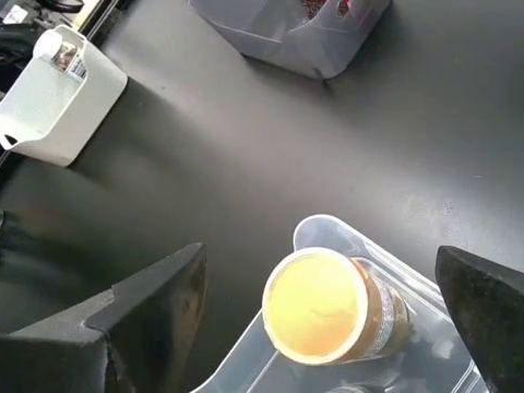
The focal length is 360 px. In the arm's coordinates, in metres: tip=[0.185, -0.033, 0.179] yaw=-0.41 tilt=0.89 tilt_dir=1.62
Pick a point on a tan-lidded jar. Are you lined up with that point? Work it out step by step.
Tan-lidded jar: pixel (333, 310)
Spot straight below the gripper: (422, 316)
Error right in the image: about -0.021 m
Error up in the image: about -0.006 m
Image right, in the arm's axes = (cos(yaw), sin(yaw)) = (cos(-0.41), sin(-0.41)) = (0.917, -0.399)
Image up, in the arm's axes = (-sin(yaw), cos(yaw)) = (0.399, 0.917)
Move = error right * image right + error up * image up = -0.021 * (0.917, -0.399) + (-0.006) * (0.399, 0.917) = (-0.022, 0.003) m
Goal = tip + move = (0.185, -0.033) + (-0.022, 0.003) = (0.163, -0.030) m
Length of the move = sqrt((-0.022)^2 + 0.003^2) = 0.022 m
Lined up (within 0.02 m)? 0.022 >= 0.02, so no
